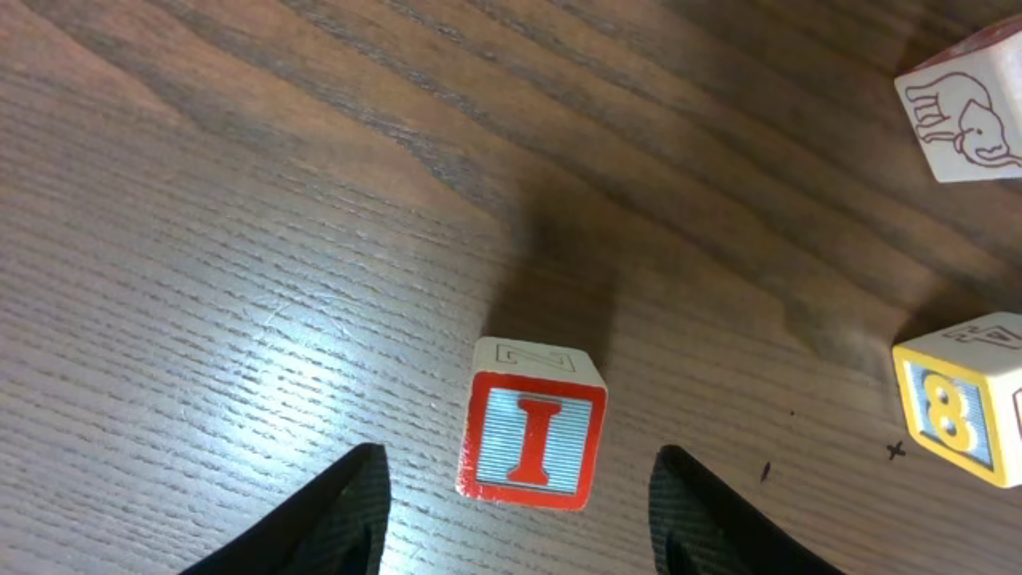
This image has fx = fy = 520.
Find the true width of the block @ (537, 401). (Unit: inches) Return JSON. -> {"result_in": 1.1}
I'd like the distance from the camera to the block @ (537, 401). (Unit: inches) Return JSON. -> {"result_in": 4.4}
